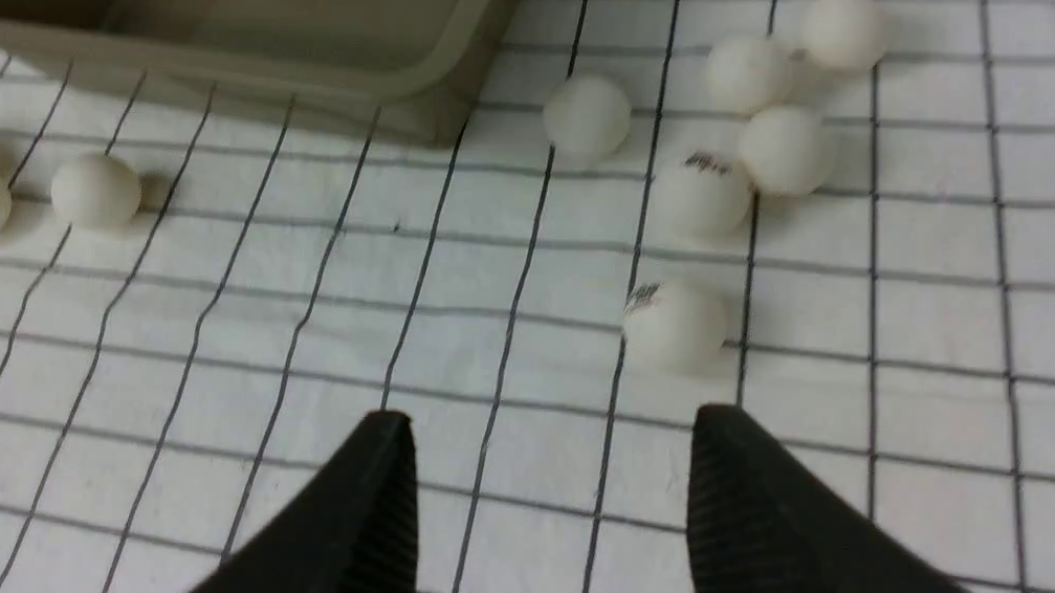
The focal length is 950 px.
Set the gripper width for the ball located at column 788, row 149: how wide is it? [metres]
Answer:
0.035 metres
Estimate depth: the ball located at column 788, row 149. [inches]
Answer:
15.4 inches
